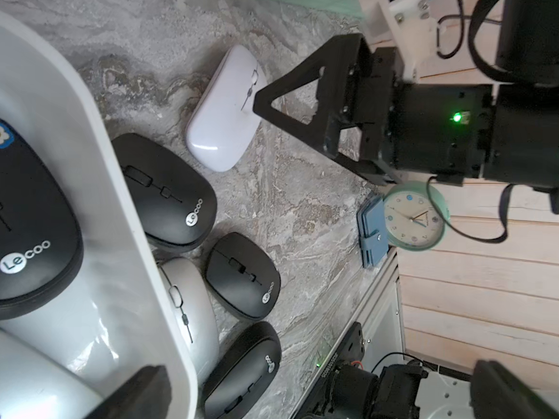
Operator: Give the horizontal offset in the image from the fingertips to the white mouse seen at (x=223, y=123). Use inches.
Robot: left 3.1 in
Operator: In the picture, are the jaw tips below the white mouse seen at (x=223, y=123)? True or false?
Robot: true
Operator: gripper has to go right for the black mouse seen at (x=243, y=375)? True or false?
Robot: false
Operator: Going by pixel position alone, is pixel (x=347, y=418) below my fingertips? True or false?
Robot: true
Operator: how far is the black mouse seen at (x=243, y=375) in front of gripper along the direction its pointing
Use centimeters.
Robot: 12.9 cm
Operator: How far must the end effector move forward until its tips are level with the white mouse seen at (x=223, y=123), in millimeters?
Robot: 197 mm
